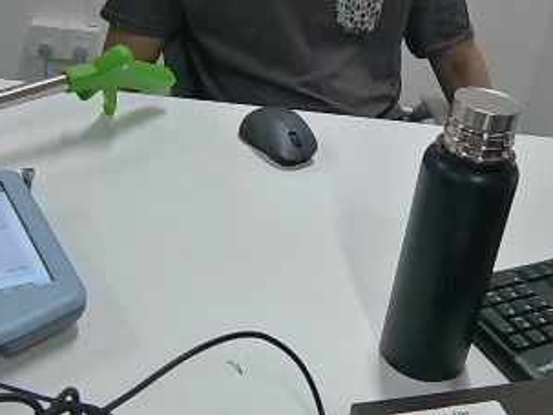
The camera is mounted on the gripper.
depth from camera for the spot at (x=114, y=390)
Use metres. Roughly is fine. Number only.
0.61

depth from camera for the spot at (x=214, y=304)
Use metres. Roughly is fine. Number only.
0.71

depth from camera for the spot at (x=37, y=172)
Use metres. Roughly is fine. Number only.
0.85

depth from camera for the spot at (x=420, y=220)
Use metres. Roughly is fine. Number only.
0.60

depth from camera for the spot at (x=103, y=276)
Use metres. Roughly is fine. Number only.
0.72

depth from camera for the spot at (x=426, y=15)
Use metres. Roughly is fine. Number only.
1.32

